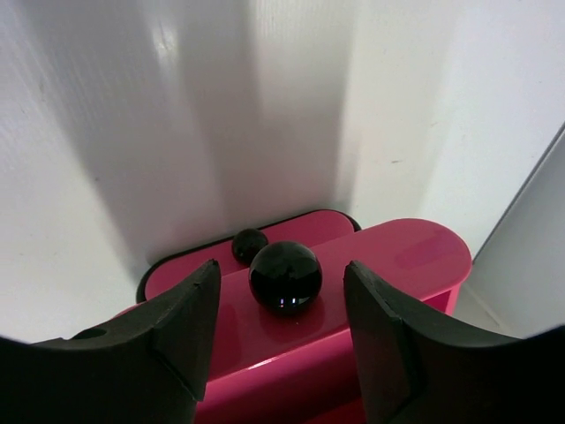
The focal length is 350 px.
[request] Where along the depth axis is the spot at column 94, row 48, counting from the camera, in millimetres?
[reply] 176
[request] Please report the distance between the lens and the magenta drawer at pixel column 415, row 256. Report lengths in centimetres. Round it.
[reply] 17
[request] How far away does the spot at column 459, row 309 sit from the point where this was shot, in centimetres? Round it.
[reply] 63
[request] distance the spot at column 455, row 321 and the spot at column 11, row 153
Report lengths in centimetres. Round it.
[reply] 24
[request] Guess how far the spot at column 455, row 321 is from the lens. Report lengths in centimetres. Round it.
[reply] 8
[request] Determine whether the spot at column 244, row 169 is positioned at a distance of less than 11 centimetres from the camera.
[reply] no
